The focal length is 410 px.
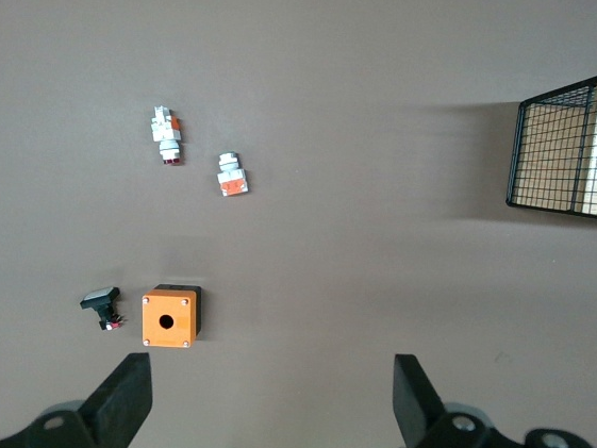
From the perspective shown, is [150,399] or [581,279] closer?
[150,399]

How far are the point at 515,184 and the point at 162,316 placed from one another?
22.21 inches

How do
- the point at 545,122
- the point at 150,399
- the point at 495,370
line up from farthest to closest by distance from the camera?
the point at 495,370
the point at 545,122
the point at 150,399

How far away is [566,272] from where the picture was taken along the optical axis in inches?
25.29

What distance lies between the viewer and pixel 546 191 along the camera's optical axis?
56.8 centimetres

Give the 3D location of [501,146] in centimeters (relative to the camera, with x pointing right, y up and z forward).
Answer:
(30.9, 11.8, 62.3)

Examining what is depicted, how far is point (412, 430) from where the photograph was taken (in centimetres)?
12.7

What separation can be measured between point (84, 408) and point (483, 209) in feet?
2.059

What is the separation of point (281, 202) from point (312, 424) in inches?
14.59

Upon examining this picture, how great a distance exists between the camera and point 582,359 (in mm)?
658

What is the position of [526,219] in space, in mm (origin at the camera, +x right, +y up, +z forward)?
(352, 7, 635)

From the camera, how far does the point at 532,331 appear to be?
0.655 metres

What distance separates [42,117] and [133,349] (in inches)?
15.50

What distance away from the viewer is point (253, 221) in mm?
645

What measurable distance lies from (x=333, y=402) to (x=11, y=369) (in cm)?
53.9

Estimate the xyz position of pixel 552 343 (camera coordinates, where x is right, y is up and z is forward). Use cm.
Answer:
(40.7, -19.1, 65.6)

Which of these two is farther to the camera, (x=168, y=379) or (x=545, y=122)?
(x=168, y=379)

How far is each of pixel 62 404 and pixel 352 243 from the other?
0.552 m

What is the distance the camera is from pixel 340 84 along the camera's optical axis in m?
0.617

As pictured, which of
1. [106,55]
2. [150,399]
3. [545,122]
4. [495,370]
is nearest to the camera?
[150,399]

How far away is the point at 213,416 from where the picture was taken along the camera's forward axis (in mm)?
686

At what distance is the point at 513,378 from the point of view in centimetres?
66.4
